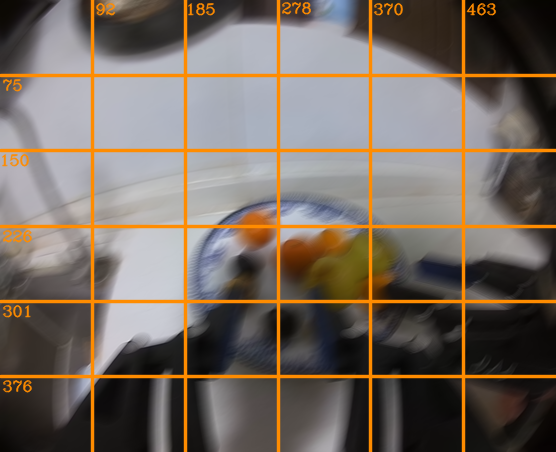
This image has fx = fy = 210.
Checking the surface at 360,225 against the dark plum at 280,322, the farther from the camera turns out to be the surface at 360,225.
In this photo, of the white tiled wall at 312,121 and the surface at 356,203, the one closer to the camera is the white tiled wall at 312,121.
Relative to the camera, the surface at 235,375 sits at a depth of 14.0 centimetres.
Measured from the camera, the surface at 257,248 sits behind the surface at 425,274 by 8.5 centimetres.
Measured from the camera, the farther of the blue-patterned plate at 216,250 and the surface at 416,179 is the surface at 416,179.
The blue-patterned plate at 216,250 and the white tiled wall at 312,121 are 20.0 centimetres apart.
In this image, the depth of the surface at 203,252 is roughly 21.8 centimetres.
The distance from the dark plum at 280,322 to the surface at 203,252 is 11.5 centimetres.
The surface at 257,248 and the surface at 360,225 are 13.2 centimetres apart.
